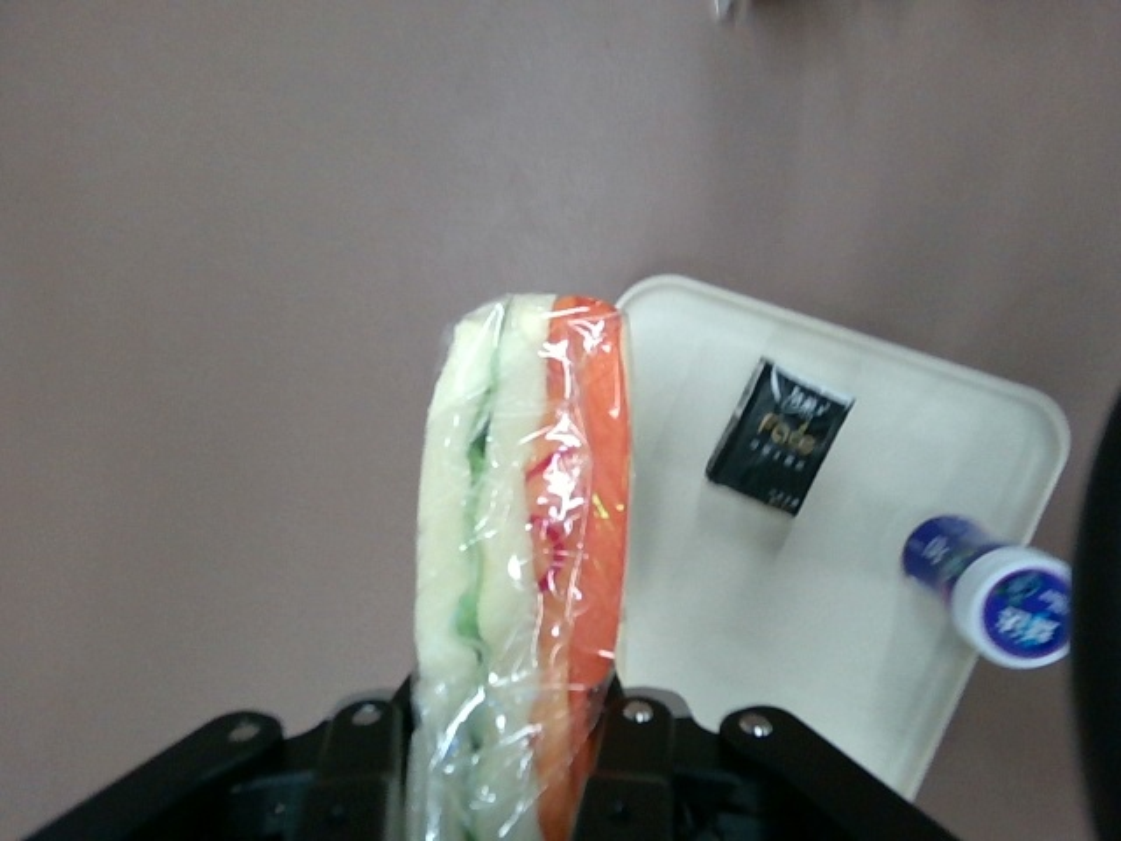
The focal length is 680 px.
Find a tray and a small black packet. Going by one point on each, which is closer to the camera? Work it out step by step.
Tray: pixel (754, 605), depth ~ 40.2 cm
Small black packet: pixel (783, 424), depth ~ 35.8 cm
Depths: 35.8 < 40.2
Closer: small black packet
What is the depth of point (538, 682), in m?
0.119
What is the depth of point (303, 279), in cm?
39.5
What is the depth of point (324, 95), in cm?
37.9
